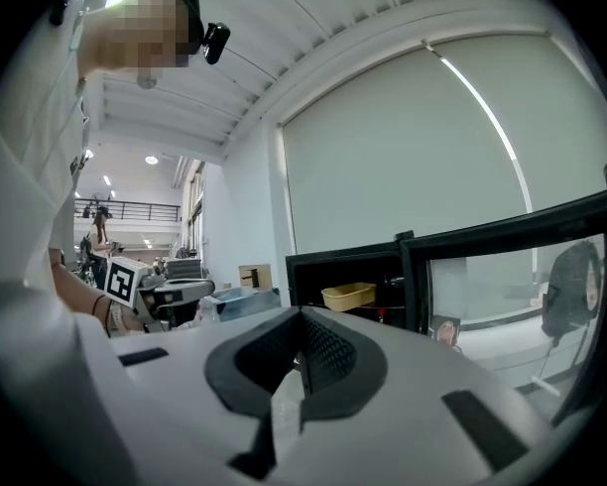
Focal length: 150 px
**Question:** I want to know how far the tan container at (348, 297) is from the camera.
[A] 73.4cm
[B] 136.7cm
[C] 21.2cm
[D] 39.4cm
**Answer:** D

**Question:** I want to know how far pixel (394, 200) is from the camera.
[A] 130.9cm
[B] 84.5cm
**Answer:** B

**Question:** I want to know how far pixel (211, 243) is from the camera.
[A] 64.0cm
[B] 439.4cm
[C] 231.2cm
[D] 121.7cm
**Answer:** C

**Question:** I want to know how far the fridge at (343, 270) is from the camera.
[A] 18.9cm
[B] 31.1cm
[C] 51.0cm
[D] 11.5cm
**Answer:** C

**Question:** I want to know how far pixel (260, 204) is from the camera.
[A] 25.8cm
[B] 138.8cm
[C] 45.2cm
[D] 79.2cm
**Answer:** B

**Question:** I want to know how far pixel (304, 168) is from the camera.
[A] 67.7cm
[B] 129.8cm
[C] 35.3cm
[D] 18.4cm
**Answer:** B

